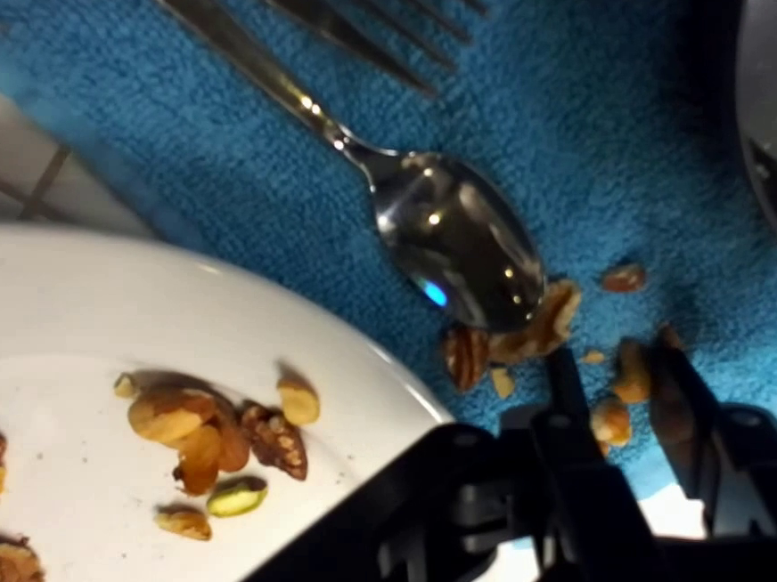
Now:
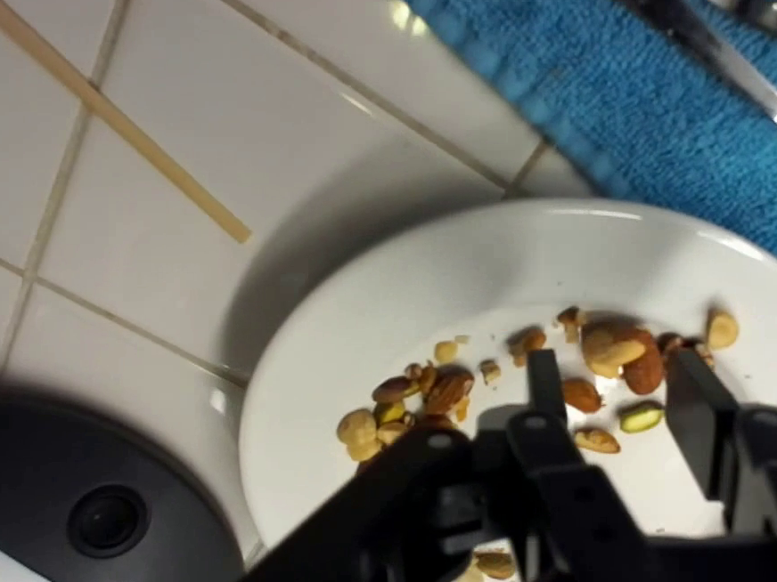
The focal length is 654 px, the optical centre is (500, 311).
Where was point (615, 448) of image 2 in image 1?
[203, 535]
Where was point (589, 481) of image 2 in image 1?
on the gripper
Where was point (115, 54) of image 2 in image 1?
out of view
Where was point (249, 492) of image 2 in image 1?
out of view
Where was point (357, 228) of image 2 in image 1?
out of view
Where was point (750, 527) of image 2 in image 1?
on the gripper
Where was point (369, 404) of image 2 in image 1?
out of view
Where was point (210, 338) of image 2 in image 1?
out of view
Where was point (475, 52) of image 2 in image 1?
out of view
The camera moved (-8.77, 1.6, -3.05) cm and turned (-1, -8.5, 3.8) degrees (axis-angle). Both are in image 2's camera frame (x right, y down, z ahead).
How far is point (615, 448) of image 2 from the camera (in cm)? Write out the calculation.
Same point in image 1: (203, 535)
Lens distortion: small
Corrected for the turn = (203, 535) rotated by (1, 8.5, -3.8) degrees = (329, 526)
Shift in x = 329 - 615 = -286 px
Pixels from centre = 329 - 500 = -171 px
Depth = (focal length × move right - pixels from centre × move ahead) / shift = (654 × (-8.77) - (-171) × (-3.05)) / (-286) = (-5735.58 - 521.55) / (-286) = -6257.13 / (-286) = 21.9 cm
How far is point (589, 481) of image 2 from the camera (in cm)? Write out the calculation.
Same point in image 1: it moves with the camera, so can't triangulate
Estimated depth ≈ 9.9 cm
